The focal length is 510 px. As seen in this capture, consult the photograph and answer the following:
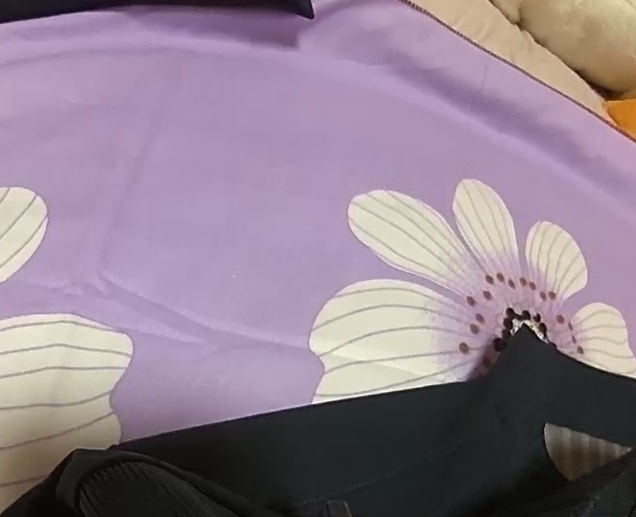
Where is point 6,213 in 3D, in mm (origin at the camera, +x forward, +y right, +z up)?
(184, -126, 25)

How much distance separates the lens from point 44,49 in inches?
10.15

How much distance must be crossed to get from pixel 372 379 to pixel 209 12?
262 millimetres

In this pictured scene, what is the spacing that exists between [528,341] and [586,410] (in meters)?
0.048

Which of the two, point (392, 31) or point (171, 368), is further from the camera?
point (392, 31)

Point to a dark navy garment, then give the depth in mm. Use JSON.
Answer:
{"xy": [416, 481], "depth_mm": 153}

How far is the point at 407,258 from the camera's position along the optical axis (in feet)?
0.851

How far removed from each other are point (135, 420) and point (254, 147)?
16.2cm

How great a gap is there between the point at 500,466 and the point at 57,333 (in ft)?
0.554

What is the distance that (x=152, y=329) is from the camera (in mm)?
179

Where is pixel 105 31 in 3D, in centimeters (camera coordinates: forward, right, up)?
(28.8, -12.7, 15.4)

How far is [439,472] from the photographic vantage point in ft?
0.518

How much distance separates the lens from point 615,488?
187mm

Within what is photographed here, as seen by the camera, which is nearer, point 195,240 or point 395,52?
point 195,240

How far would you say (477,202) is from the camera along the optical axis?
326mm

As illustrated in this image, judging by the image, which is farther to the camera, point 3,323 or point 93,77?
point 93,77

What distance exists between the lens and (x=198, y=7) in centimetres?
31.2

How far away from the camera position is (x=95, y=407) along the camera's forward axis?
5.98 inches
